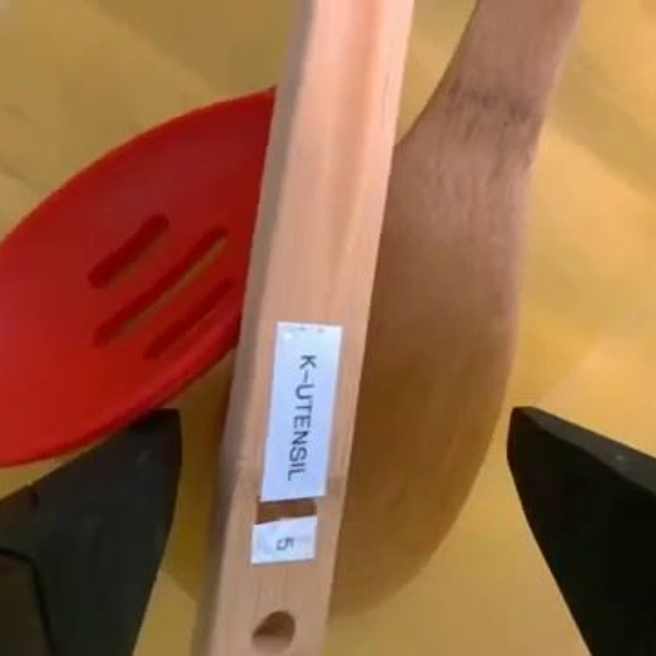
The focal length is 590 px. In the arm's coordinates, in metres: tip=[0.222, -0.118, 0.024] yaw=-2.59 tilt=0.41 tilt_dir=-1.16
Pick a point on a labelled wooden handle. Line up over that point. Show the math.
Labelled wooden handle: pixel (316, 274)
Where the gripper would land: (355, 428)
Gap right in the picture ≈ -0.008 m
Gap up in the picture ≈ 0.026 m
Picture right, in the arm's axes = (cos(yaw), sin(yaw)) = (cos(-2.59), sin(-2.59)) = (-0.852, -0.524)
Picture up, in the arm's axes = (-sin(yaw), cos(yaw)) = (0.524, -0.852)
Move = gap right * picture right + gap up * picture up = -0.008 * (-0.852, -0.524) + 0.026 * (0.524, -0.852) = (0.020, -0.018) m
Target = tip + move = (0.222, -0.118) + (0.020, -0.018) = (0.242, -0.136) m
Length of the move = sqrt(0.020^2 + (-0.018)^2) = 0.027 m
Lined up before moving (within 0.02 m)? 0.027 >= 0.02, so no
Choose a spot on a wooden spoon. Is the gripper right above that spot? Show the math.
Wooden spoon: pixel (463, 274)
Where the gripper would land: (355, 428)
Gap right in the picture ≈ 0.024 m
Gap up in the picture ≈ 0.030 m
Picture right, in the arm's axes = (cos(yaw), sin(yaw)) = (cos(-2.59), sin(-2.59)) = (-0.852, -0.524)
Picture up, in the arm's axes = (-sin(yaw), cos(yaw)) = (0.524, -0.852)
Move = gap right * picture right + gap up * picture up = 0.024 * (-0.852, -0.524) + 0.030 * (0.524, -0.852) = (-0.005, -0.038) m
Target = tip + move = (0.222, -0.118) + (-0.005, -0.038) = (0.217, -0.156) m
Length of the move = sqrt((-0.005)^2 + (-0.038)^2) = 0.038 m
Lined up (within 0.02 m)? 0.038 >= 0.02, so no
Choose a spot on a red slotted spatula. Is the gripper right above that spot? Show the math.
Red slotted spatula: pixel (86, 310)
Where the gripper would land: (355, 428)
Gap right in the picture ≈ -0.052 m
Gap up in the picture ≈ 0.022 m
Picture right, in the arm's axes = (cos(yaw), sin(yaw)) = (cos(-2.59), sin(-2.59)) = (-0.852, -0.524)
Picture up, in the arm's axes = (-sin(yaw), cos(yaw)) = (0.524, -0.852)
Move = gap right * picture right + gap up * picture up = -0.052 * (-0.852, -0.524) + 0.022 * (0.524, -0.852) = (0.056, 0.009) m
Target = tip + move = (0.222, -0.118) + (0.056, 0.009) = (0.278, -0.109) m
Length of the move = sqrt(0.056^2 + 0.009^2) = 0.057 m
Lined up (within 0.02 m)? 0.057 >= 0.02, so no
